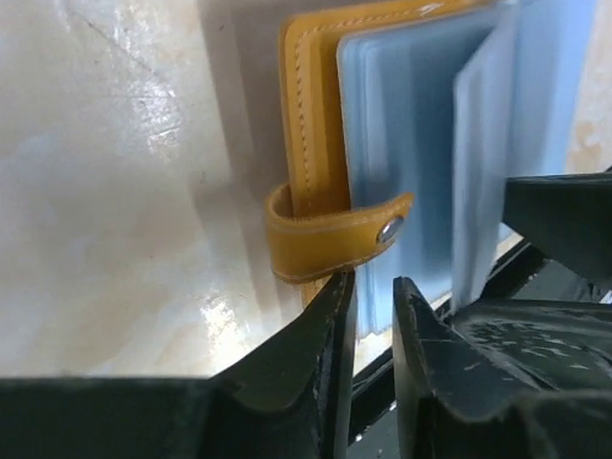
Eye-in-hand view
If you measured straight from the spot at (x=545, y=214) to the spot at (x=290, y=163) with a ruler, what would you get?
10.4 cm
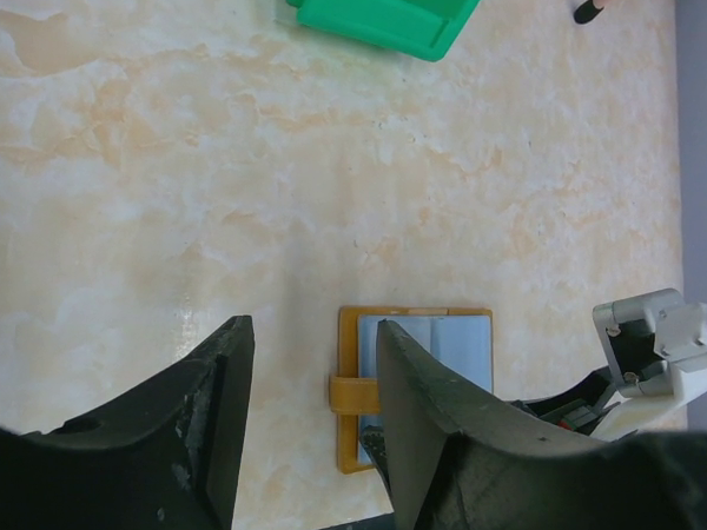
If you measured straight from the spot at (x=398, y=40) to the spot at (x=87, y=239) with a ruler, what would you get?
23.0 cm
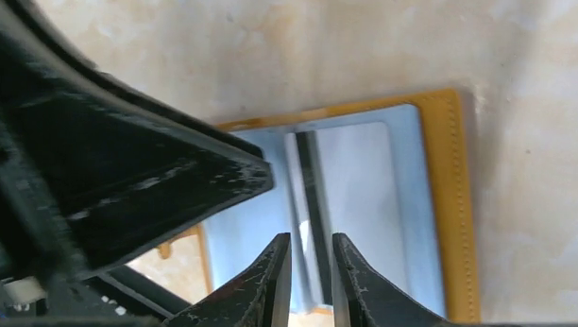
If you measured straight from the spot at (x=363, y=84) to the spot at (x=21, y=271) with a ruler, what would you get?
14.5 cm
